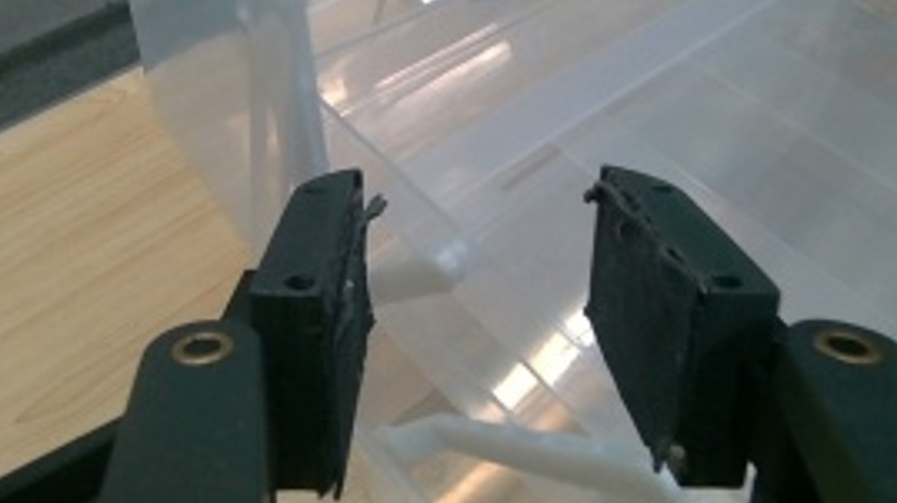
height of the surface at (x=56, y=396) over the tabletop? 0.0 cm
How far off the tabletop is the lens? 31.3 cm
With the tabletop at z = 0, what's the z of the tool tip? 22.3 cm
